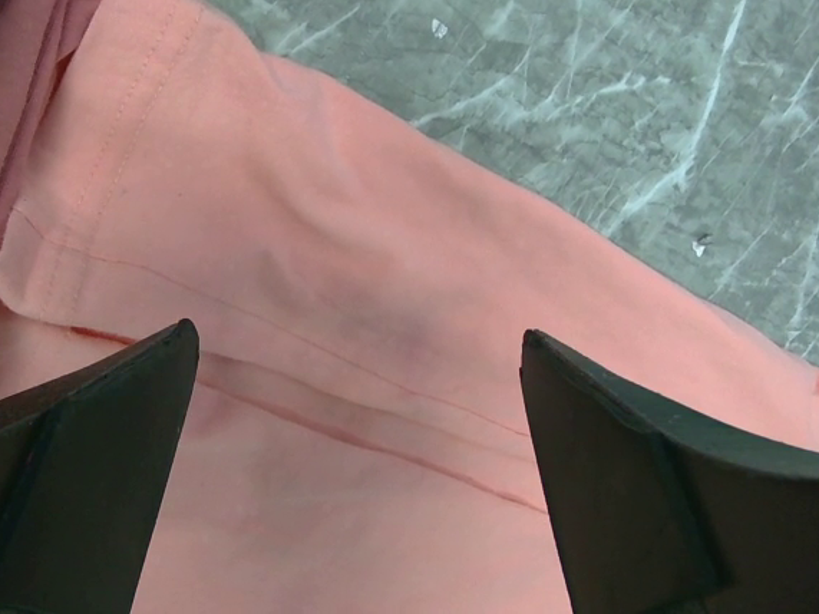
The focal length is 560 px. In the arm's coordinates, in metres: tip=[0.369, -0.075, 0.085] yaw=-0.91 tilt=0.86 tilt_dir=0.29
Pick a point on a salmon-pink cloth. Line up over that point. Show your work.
Salmon-pink cloth: at (360, 276)
Where the gripper would land: (293, 303)
Offset right in the image ≈ 0.027 m
Offset up in the image ≈ 0.010 m
Image right, in the arm's axes = (cos(yaw), sin(yaw)) = (cos(-0.91), sin(-0.91)) = (0.614, -0.790)
Image up, in the arm's axes = (-sin(yaw), cos(yaw)) = (0.790, 0.614)
Move = offset right · image right + offset up · image up = 0.027 · (0.614, -0.790) + 0.010 · (0.790, 0.614) = (0.024, -0.015) m
Target = tip + move = (0.369, -0.075) + (0.024, -0.015) = (0.393, -0.090) m
Distance to move = √(0.024² + (-0.015)²) = 0.028 m
Lined up before moving (within 0.02 m)? 0.028 ≥ 0.02, so no
